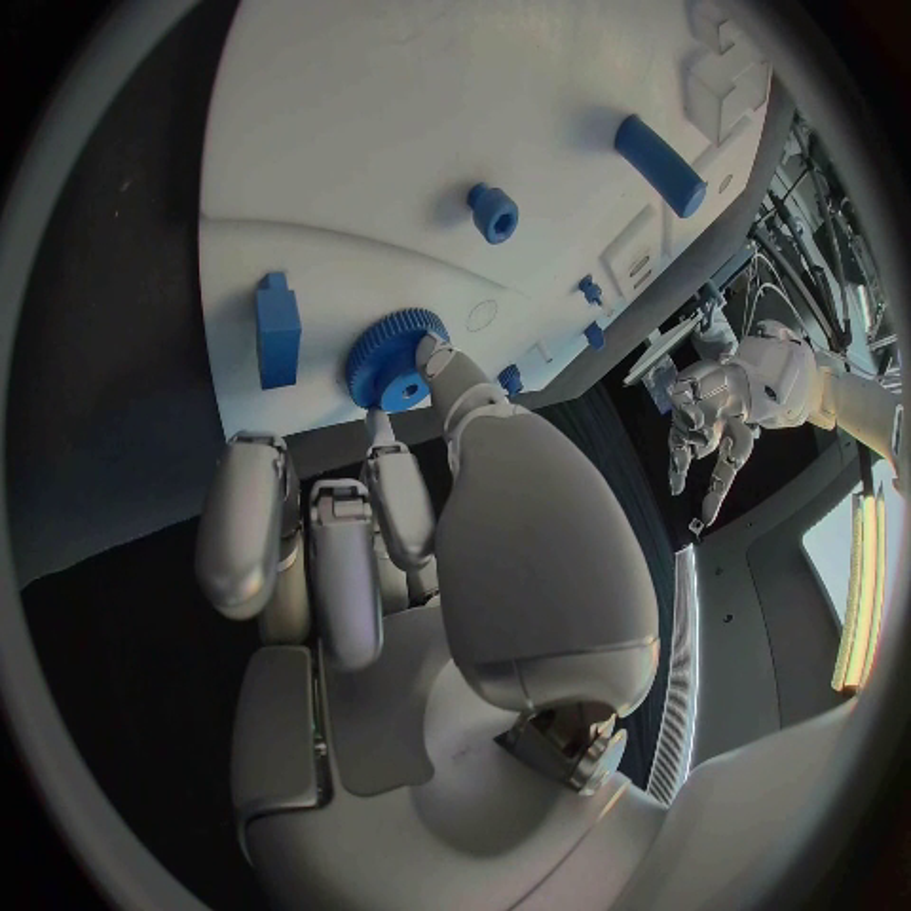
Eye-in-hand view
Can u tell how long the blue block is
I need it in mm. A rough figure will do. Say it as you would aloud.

Thirty-one millimetres.

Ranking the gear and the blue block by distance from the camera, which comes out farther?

The gear.

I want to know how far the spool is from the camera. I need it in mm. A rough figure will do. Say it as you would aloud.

Sixty-one millimetres.

